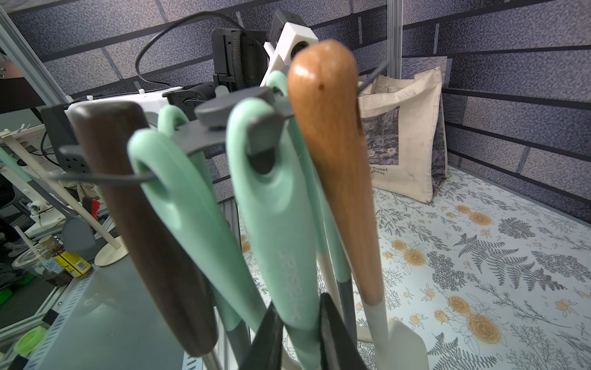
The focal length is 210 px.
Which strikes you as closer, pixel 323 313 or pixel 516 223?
pixel 323 313

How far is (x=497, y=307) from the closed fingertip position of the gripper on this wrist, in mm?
449

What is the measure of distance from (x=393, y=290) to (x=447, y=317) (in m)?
0.09

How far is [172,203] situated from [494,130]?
30.45 inches

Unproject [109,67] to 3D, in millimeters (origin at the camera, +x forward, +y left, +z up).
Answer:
(536, 491, 287)

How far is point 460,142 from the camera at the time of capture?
26.05 inches

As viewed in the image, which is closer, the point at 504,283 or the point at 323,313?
the point at 323,313

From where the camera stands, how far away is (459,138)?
2.176ft

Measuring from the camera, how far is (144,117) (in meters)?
0.07

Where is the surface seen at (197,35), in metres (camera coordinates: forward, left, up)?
(0.567, 0.277, 0.386)

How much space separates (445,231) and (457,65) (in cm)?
44.9

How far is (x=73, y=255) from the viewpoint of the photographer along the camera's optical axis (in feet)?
2.06

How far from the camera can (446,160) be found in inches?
23.98

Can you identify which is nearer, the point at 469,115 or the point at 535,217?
the point at 535,217

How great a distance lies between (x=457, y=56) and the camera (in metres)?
0.59

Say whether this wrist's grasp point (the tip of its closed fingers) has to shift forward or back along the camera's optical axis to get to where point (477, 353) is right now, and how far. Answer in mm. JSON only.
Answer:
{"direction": "forward", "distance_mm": 219}

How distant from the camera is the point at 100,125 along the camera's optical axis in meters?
0.06

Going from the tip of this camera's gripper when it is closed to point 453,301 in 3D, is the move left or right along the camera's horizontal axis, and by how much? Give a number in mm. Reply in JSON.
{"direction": "right", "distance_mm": 280}

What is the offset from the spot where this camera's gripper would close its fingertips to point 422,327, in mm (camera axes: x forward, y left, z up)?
(261, -213, -175)

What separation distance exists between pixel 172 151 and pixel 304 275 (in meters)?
0.06

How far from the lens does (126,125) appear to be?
0.06 meters

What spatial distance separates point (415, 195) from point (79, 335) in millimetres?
919

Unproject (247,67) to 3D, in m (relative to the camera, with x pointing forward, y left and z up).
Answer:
(0.277, 0.069, 0.148)

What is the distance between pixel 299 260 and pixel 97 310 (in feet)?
2.52

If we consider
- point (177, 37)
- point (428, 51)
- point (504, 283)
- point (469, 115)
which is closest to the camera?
point (504, 283)

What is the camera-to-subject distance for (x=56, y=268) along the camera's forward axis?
62.6 centimetres

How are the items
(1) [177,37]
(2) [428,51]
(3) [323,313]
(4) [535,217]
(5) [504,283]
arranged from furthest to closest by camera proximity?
(2) [428,51]
(1) [177,37]
(4) [535,217]
(5) [504,283]
(3) [323,313]
